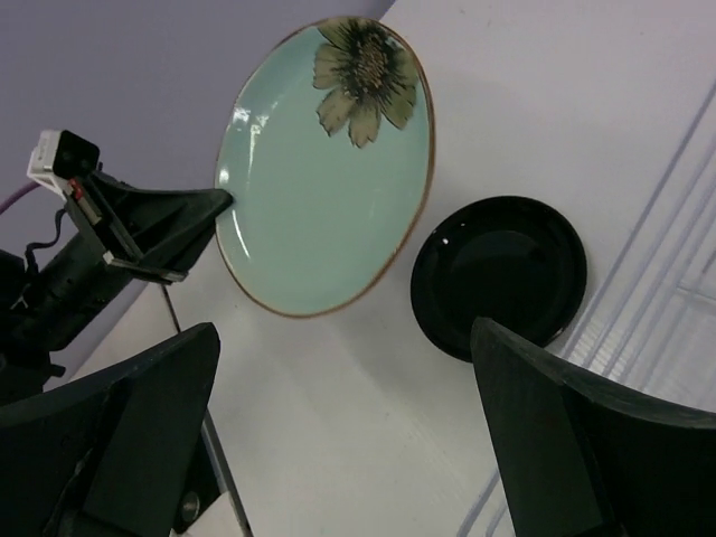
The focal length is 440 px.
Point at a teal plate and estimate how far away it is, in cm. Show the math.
Position in the image: (327, 156)
Opposite edges: (277, 311), (373, 21)
Size in pixels = √((373 − 277)² + (311 − 21)²) = 305 px
Physical size ≈ 18.4 cm
Depth = focal length × physical size ÷ size in pixels = 440 × 18.4 ÷ 305 = 26.5 cm
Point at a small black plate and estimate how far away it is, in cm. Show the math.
Position in the image: (506, 262)
Opposite edges: (411, 295), (584, 256)
Size in pixels = √((584 − 411)² + (295 − 256)²) = 177 px
Physical size ≈ 14.7 cm
Depth = focal length × physical size ÷ size in pixels = 440 × 14.7 ÷ 177 = 36.5 cm
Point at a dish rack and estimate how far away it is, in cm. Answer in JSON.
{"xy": [644, 332], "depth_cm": 30.4}
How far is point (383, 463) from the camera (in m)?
0.382
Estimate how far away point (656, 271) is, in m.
0.316
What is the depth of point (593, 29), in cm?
41.9
